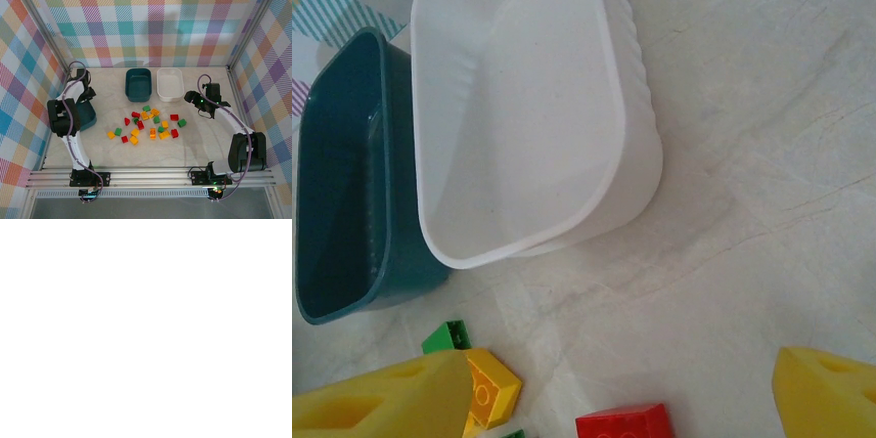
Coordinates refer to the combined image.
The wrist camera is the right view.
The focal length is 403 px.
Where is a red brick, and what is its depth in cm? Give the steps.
Location: (627, 437)
Edge pixels: (576, 432), (672, 432)
Apparent size = 672 - 576 = 96 px
Actual size ≈ 5.3 cm
Distance = focal length * actual size / apparent size = 403 * 5.3 / 96 = 22.2 cm
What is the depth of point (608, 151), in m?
0.26
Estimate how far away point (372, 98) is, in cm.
42.2
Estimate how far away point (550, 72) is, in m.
0.30
